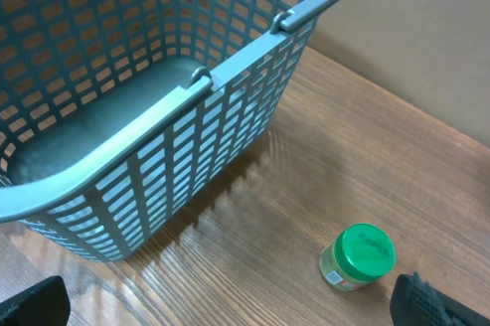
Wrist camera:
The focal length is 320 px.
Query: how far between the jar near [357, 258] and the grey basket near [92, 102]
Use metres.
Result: 0.458
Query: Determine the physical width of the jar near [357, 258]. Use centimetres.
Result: 6.3
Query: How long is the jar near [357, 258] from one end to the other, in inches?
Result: 3.8
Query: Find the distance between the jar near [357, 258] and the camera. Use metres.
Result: 0.371
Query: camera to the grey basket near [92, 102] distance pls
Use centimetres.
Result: 52.6
